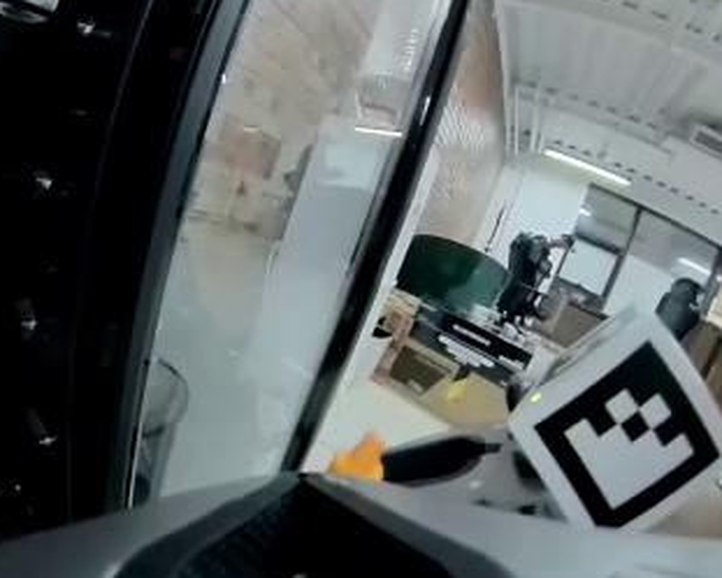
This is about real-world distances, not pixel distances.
[INFO] pixel <254, 467> / pixel <189, 126> distance: 559 mm
[INFO] pixel <189, 126> depth beyond pixel <514, 423>: 73 mm
[INFO] pixel <493, 479> compared to pixel <291, 309>, nearer: Pixel <493, 479>
[INFO] distance camera to pixel <528, 342>: 1338 mm
[INFO] measured depth of pixel <254, 467>: 553 mm
[INFO] pixel <528, 342>–pixel <365, 365> distance: 638 mm
[INFO] pixel <365, 365> depth (from camera): 1297 mm
